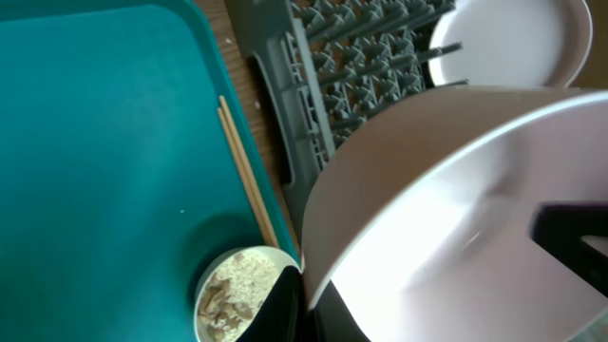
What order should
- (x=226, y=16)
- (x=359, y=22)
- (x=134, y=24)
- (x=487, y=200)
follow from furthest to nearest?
1. (x=359, y=22)
2. (x=226, y=16)
3. (x=134, y=24)
4. (x=487, y=200)

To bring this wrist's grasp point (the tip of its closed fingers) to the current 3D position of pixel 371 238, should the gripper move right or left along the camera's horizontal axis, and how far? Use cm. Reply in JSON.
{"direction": "right", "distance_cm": 2.7}

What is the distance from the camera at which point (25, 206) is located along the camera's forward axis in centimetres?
25.1

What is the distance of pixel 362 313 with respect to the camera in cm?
13.4

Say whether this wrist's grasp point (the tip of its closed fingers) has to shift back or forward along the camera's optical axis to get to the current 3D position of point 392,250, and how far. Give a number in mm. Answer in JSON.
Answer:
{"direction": "forward", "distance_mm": 34}

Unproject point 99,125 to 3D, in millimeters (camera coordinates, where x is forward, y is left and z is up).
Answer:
(278, 187, 42)

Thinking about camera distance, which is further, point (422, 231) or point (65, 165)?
point (65, 165)

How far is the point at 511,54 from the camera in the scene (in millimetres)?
428

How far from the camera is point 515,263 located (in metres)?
0.124

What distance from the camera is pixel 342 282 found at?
0.130m

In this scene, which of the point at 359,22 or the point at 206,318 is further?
the point at 359,22

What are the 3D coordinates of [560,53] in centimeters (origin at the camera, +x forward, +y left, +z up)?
(39.7, -33.2, 15.4)

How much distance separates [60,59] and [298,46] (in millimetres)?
206

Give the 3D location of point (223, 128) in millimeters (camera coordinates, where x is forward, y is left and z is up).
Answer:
(337, 89, 47)

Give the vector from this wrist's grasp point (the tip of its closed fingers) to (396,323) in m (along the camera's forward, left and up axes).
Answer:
(0.041, -0.042, -0.034)

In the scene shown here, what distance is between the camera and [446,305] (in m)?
0.134

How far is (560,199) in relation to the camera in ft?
0.380

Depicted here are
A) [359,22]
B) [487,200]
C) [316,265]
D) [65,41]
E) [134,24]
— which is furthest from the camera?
[359,22]

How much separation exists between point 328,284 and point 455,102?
5.9 cm

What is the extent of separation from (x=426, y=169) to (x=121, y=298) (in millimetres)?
322

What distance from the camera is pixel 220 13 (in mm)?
340

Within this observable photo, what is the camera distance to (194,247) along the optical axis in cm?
32.4

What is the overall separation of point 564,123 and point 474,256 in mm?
63

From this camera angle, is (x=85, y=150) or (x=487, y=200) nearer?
(x=487, y=200)

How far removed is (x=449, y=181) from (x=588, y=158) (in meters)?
0.044

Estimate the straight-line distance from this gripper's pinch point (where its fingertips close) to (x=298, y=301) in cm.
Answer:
2.0

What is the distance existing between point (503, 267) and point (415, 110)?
0.278 ft
